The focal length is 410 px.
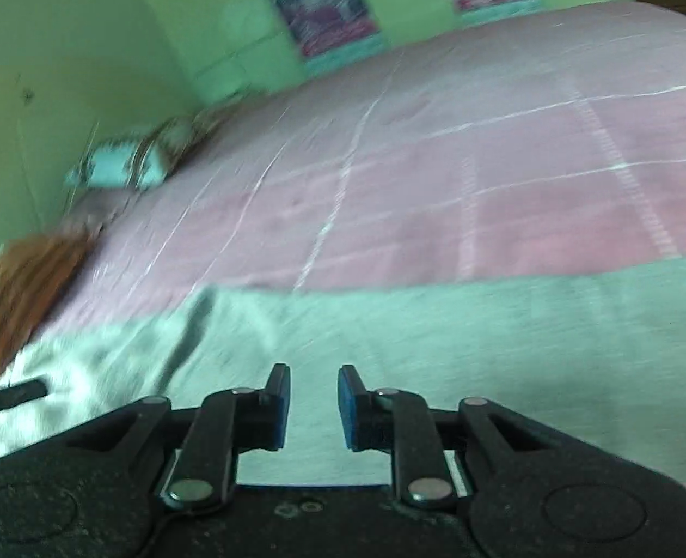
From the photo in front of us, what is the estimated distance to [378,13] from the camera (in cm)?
148.2

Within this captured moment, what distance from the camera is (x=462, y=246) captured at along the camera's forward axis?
0.29m

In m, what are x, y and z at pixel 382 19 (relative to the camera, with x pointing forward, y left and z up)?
(1.497, -0.189, 1.121)

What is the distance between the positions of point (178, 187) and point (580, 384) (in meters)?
0.78

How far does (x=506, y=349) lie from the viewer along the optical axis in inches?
7.78

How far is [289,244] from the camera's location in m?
0.39

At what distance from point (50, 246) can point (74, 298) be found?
0.20m

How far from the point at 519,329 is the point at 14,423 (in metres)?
0.48

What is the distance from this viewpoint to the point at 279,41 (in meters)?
1.64

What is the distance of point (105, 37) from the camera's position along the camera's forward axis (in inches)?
50.35

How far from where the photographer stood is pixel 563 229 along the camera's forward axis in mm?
252

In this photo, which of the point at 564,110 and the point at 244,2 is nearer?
the point at 564,110

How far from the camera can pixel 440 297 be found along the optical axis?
0.812ft

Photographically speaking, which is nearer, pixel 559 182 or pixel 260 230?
pixel 559 182

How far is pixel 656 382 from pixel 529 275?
108mm

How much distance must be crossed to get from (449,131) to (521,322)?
1.016 feet

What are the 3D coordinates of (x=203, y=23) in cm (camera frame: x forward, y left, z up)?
(160.4, 65.6, 124.5)

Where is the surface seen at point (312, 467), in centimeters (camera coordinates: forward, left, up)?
(18.7, 1.4, -9.4)

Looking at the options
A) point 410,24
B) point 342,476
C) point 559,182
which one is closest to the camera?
point 342,476

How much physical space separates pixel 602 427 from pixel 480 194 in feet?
0.76

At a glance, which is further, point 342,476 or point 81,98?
point 81,98

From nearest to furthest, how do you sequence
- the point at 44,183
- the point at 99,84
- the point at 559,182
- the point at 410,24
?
1. the point at 559,182
2. the point at 44,183
3. the point at 99,84
4. the point at 410,24

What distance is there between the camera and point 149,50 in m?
1.53
